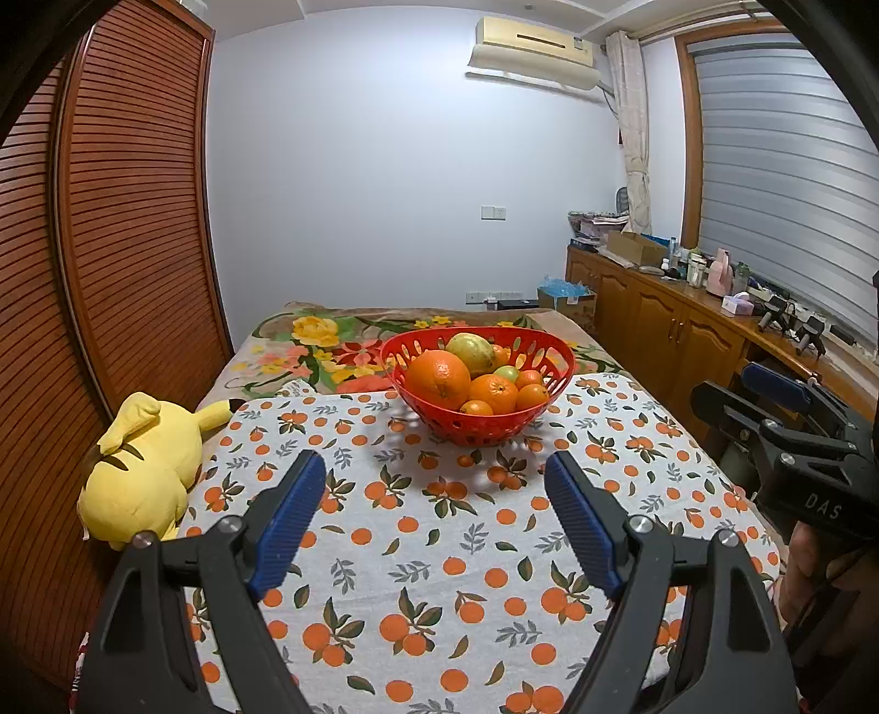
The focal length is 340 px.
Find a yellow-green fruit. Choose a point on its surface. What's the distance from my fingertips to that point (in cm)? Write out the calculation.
Where the fingertips would meet: pixel (436, 453), depth ≈ 13.1 cm
Yellow-green fruit: pixel (474, 350), depth ≈ 41.6 cm
Ahead = object depth - fingertip depth = 41.6 - 13.1 = 28.5 cm
Right of the fingertips ≈ 4.6 cm
Down from the fingertips ≈ -5.3 cm
Distance = sqrt(ahead^2 + right^2 + down^2) = sqrt(28.5^2 + 4.6^2 + (-5.3)^2) = 29.4 cm
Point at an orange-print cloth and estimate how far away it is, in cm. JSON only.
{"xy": [434, 589], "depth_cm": 24.7}
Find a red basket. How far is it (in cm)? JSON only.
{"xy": [529, 345], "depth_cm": 49.5}
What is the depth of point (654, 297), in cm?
143.1
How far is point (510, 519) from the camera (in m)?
0.315
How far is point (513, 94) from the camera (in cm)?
165.9
